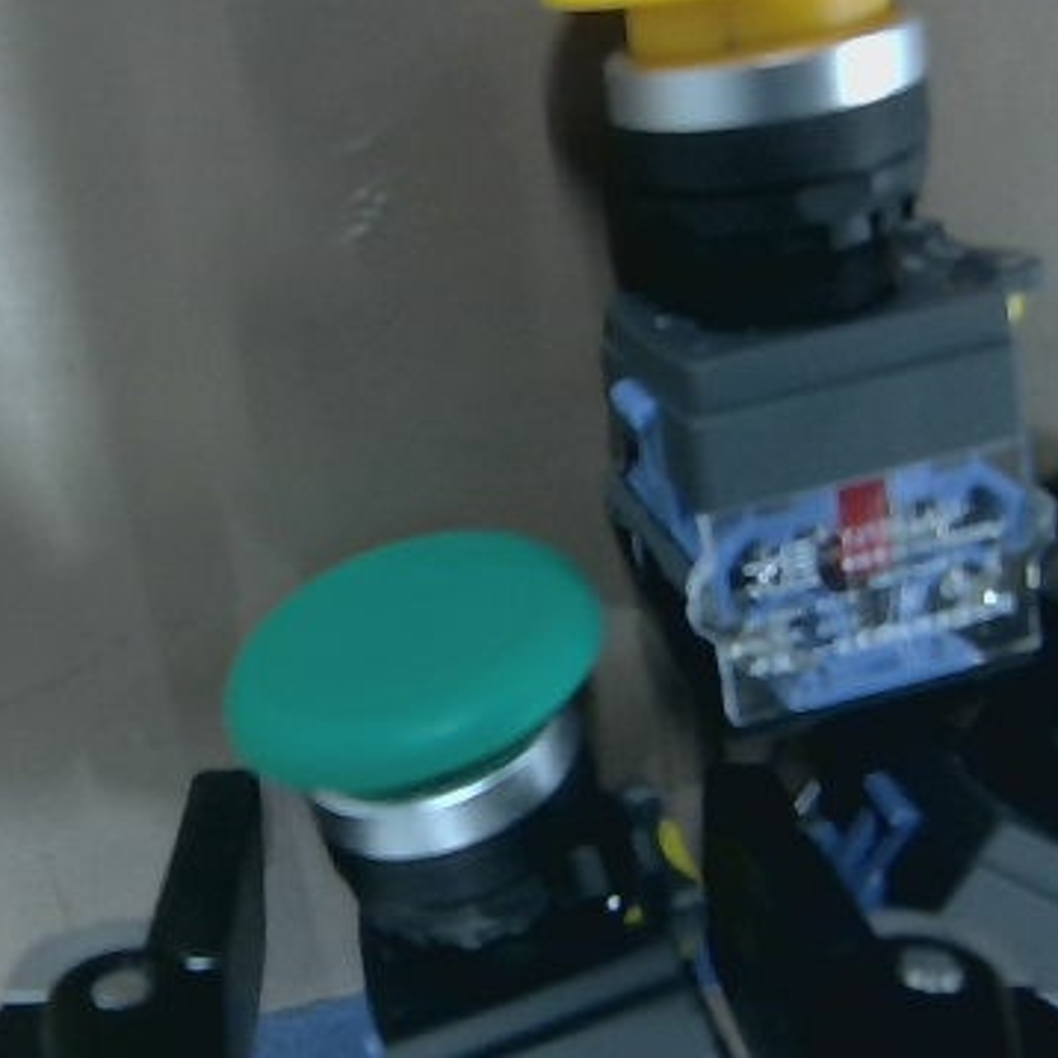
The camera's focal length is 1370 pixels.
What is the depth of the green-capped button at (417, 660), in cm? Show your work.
Actual span ≈ 3.8 cm
Endpoints: (232, 730), (591, 595)
Span in the image = √((591 - 232)² + (730 - 595)²) = 384 px
Distance from the camera = focal length · actual span / span in the image = 1370 · 3.8 / 384 = 13.6 cm
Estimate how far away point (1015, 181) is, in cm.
15.7
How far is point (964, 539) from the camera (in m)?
0.133
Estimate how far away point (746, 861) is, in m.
0.136
